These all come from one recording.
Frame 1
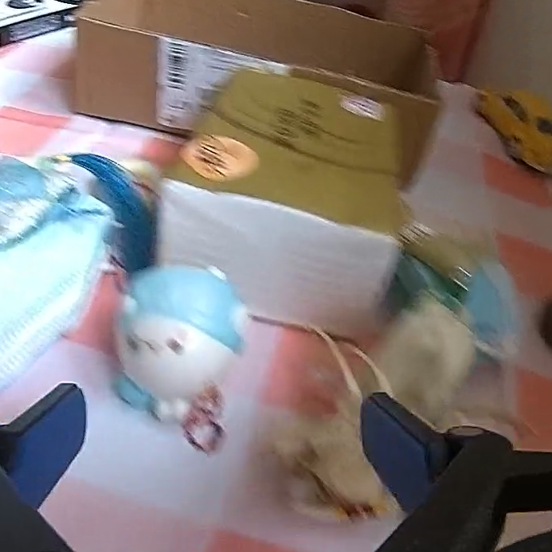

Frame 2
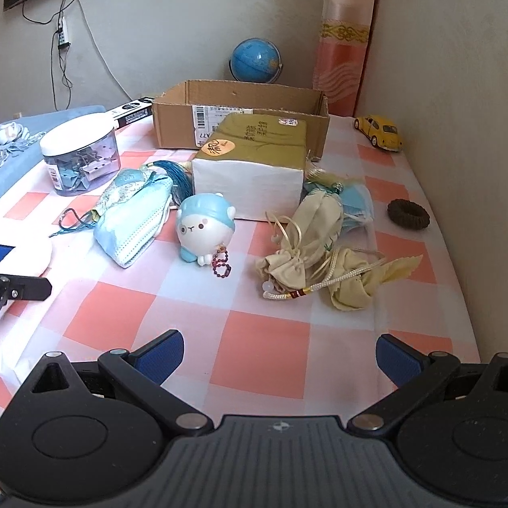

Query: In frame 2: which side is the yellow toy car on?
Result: right
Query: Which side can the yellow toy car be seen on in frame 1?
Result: right
